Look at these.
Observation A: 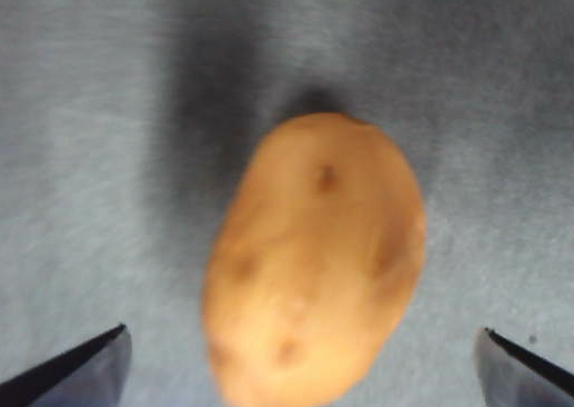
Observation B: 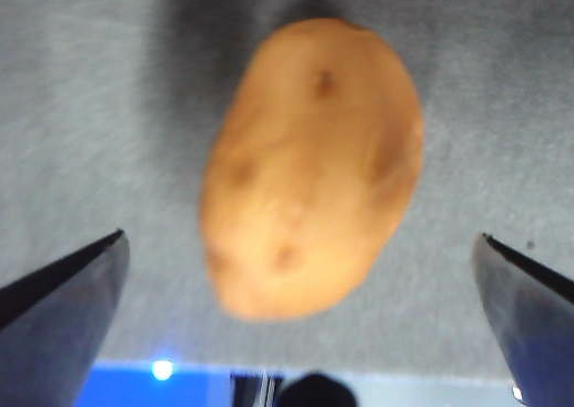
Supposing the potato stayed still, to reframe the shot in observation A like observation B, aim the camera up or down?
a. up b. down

b.

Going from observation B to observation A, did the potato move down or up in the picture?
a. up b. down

b.

